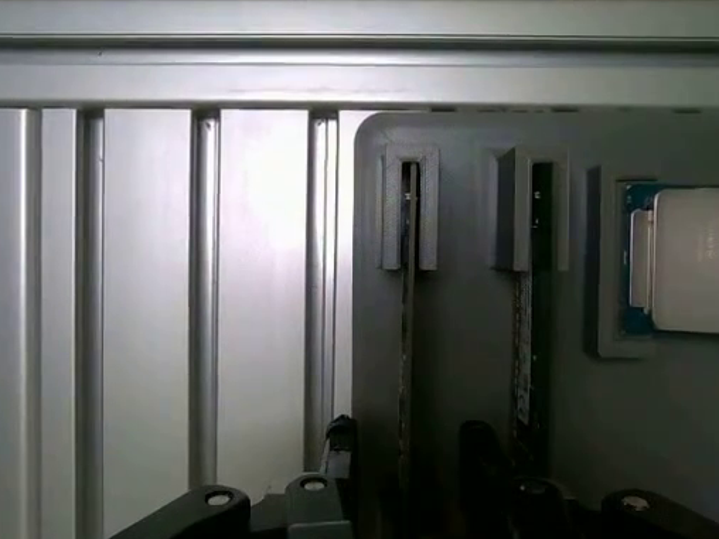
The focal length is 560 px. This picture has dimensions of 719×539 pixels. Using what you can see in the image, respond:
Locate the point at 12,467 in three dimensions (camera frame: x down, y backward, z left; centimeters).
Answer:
(6.8, -18.9, 12.0)

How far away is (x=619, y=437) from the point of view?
17.6 centimetres

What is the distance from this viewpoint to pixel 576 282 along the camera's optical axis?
17.4 cm

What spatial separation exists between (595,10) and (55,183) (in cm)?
18.8

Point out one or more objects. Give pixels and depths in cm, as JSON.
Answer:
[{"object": "grey holder", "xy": [467, 275], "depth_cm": 17.6}, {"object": "square silver processor chip", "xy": [716, 263], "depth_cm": 16.1}]

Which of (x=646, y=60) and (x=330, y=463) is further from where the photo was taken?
(x=646, y=60)

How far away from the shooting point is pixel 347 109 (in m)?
0.185

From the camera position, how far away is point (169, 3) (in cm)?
18.3

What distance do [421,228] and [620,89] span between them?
3.41 inches

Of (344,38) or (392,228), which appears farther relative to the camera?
(344,38)

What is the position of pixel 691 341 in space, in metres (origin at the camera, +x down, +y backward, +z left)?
(0.023, -0.175, -0.104)

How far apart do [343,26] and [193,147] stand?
0.064 m

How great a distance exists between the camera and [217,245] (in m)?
0.187

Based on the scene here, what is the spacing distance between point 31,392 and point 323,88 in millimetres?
144

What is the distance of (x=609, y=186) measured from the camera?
0.168 meters

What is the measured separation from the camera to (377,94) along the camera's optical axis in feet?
0.599

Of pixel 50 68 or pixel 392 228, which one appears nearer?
pixel 392 228

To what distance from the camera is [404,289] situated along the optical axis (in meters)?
0.166
